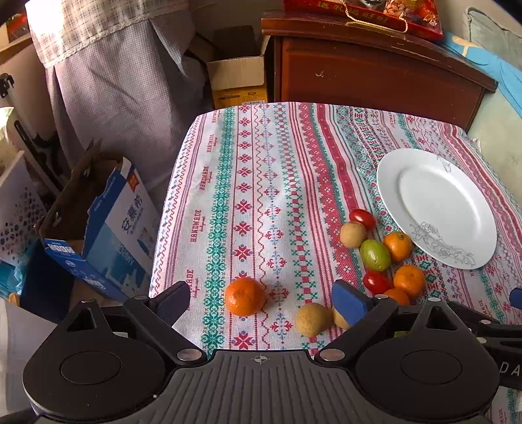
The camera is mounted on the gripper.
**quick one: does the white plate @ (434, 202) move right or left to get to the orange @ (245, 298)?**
left

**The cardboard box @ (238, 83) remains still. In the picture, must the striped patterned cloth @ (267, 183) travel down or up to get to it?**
up

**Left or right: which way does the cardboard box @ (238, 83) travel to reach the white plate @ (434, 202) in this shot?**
right

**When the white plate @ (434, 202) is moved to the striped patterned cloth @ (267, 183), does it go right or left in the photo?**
left

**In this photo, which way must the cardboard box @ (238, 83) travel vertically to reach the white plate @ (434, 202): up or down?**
down

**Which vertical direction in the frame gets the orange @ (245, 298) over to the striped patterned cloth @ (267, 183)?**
up

